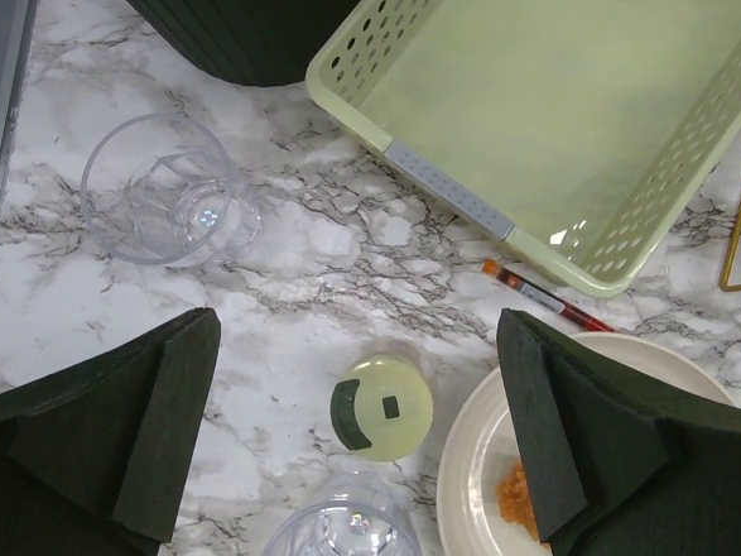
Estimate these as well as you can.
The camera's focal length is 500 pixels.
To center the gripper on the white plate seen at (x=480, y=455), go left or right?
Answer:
My answer: right.
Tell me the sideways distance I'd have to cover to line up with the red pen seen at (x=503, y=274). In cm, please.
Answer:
Roughly 9.0 cm right.
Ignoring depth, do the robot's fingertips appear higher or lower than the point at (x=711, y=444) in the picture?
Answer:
The robot's fingertips are higher in the picture.
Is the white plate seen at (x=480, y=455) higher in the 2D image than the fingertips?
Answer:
No.
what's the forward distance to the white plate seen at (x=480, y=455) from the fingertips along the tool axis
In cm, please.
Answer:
2.6 cm in the pointing direction.
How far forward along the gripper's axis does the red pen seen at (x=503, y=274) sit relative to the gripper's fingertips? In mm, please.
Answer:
123 mm ahead.
